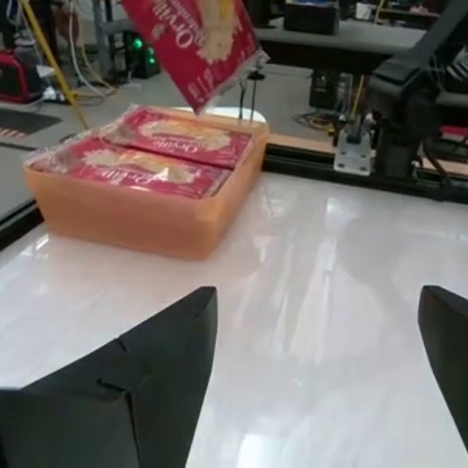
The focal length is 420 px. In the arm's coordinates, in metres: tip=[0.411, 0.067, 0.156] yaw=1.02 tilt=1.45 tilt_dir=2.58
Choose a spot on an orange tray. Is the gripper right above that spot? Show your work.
Orange tray: at (168, 225)
Where the gripper would land: below the picture
Gap right in the picture: about -0.103 m
Gap up in the picture: about 0.248 m
Picture right, in the arm's axes = (cos(yaw), sin(yaw)) = (cos(1.02), sin(1.02)) = (0.523, 0.852)
Picture up, in the arm's axes = (-sin(yaw), cos(yaw)) = (-0.852, 0.523)
Move = gap right * picture right + gap up * picture up = -0.103 * (0.523, 0.852) + 0.248 * (-0.852, 0.523) = (-0.265, 0.042) m
New position = tip + move = (0.411, 0.067) + (-0.265, 0.042) = (0.146, 0.109) m
Distance to move = sqrt((-0.265)^2 + 0.042^2) = 0.268 m
Lined up (within 0.02 m)? 0.268 >= 0.02, so no
